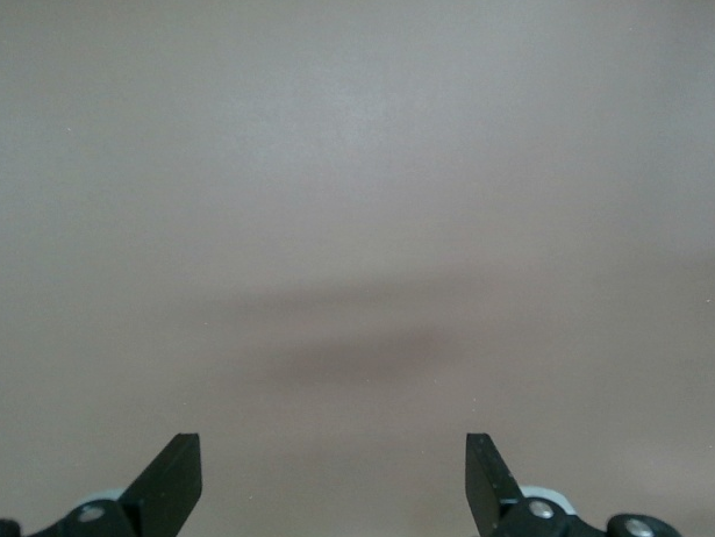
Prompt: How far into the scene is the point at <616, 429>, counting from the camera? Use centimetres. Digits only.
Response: 62.7

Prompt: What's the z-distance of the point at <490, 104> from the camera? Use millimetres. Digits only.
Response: 541

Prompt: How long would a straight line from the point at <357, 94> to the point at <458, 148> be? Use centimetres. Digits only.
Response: 13.8

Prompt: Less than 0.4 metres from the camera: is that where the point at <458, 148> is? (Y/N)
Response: N

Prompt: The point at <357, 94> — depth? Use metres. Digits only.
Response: 0.536

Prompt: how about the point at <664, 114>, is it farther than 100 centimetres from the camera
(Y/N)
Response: N

